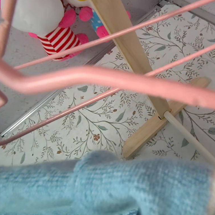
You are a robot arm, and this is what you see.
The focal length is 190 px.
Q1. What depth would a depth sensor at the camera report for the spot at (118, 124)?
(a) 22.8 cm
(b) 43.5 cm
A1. b

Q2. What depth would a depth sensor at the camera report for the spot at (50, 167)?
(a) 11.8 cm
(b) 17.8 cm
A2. a

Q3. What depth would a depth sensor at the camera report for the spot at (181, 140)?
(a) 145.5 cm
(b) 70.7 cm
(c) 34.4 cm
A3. c

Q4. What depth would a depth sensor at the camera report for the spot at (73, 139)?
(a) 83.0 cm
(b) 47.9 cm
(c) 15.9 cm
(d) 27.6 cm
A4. b

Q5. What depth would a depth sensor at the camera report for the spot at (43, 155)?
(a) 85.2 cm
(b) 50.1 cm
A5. b

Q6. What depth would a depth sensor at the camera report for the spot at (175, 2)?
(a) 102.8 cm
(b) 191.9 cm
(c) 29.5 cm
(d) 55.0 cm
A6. d

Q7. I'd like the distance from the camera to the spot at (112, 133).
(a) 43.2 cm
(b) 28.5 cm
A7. a

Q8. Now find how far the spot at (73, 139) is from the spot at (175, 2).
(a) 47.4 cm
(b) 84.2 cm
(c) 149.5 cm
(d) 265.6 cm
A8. a

